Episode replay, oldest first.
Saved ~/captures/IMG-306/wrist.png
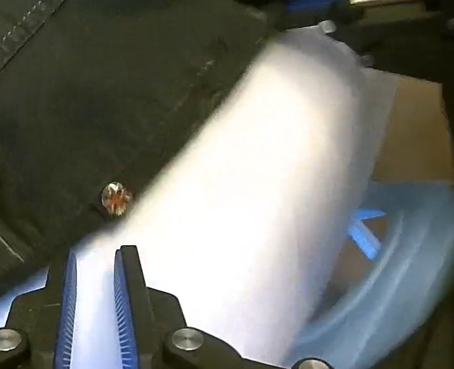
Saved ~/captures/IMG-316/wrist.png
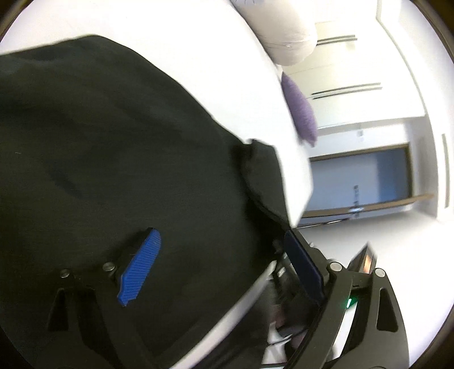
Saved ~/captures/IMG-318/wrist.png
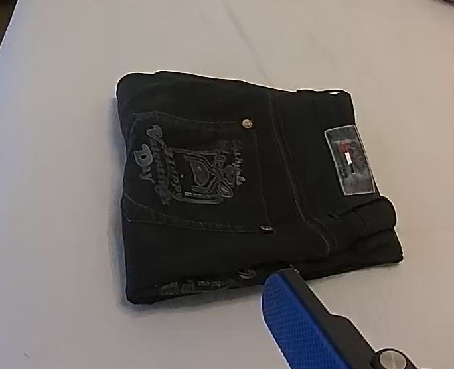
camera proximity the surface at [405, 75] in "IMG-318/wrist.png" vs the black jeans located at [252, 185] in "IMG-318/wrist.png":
The black jeans located at [252, 185] in "IMG-318/wrist.png".
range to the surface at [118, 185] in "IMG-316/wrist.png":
9.3 centimetres.
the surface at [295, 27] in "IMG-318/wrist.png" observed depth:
59.4 centimetres.
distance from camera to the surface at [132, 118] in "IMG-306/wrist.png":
13.1 centimetres.
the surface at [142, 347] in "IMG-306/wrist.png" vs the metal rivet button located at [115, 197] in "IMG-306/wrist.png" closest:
The surface at [142, 347] in "IMG-306/wrist.png".
